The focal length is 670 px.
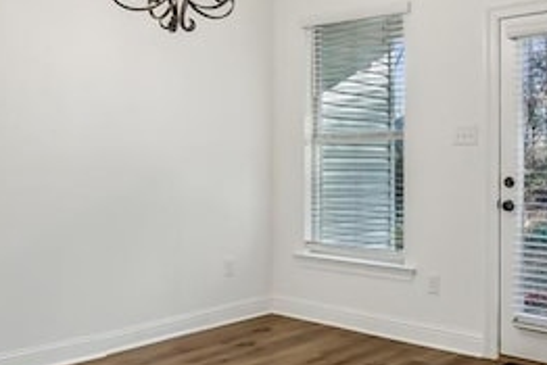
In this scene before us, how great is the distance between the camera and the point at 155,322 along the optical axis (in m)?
4.47

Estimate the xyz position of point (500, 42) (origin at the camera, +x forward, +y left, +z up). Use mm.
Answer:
(3929, -1376, 849)

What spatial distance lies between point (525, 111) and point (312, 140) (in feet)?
5.63

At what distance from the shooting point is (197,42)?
185 inches

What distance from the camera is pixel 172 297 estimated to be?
4.58m

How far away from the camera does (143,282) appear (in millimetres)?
4414

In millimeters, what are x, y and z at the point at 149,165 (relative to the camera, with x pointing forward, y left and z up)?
(4445, 797, 116)

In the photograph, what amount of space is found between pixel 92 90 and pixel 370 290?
2263mm

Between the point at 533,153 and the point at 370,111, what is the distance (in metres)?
1.25

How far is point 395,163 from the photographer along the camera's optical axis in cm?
457

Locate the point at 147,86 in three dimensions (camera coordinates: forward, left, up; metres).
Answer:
(4.42, 0.81, 0.63)

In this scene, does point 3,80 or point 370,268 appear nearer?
point 3,80

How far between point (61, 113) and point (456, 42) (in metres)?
2.44

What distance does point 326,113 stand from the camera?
4990 millimetres

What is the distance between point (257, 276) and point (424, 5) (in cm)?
236

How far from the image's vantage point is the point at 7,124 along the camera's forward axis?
3760 mm

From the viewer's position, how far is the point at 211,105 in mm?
4810

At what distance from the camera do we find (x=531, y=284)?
3838 millimetres

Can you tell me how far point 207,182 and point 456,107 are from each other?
71.0 inches

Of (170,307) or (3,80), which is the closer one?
(3,80)
